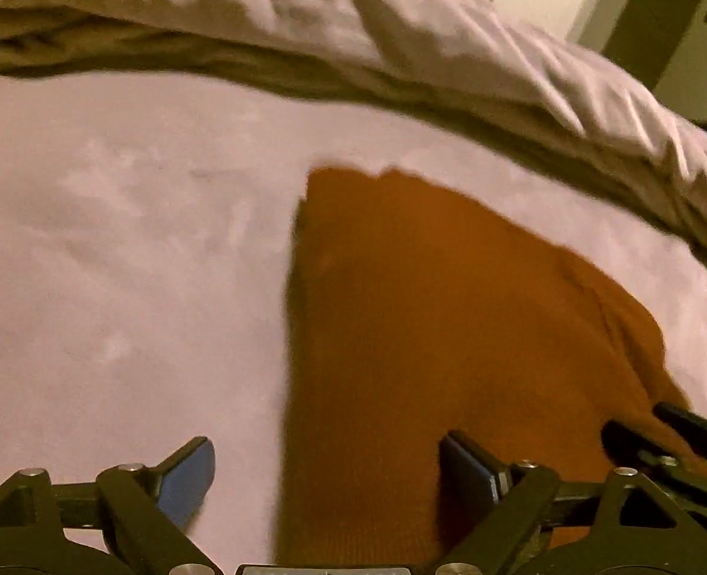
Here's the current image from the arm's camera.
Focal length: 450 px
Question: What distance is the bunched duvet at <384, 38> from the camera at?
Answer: 0.430 m

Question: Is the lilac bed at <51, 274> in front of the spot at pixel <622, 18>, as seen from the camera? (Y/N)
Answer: Y

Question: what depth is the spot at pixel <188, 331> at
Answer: 0.211 m

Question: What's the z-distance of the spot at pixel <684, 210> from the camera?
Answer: 0.490 m

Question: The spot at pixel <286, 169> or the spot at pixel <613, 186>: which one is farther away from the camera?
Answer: the spot at pixel <613, 186>

